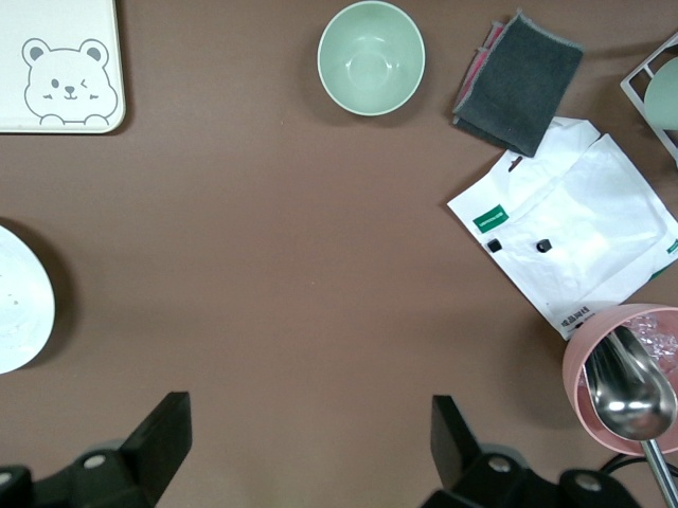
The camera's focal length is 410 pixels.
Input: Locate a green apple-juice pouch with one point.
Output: no green apple-juice pouch in this image
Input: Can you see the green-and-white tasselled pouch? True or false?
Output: false
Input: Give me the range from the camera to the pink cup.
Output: around 51.6cm
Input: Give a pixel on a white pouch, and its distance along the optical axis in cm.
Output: column 572, row 227, 53.5cm
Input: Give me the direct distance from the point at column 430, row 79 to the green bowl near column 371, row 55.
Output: around 8.0cm
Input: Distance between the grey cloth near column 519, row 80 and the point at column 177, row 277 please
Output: around 50.6cm
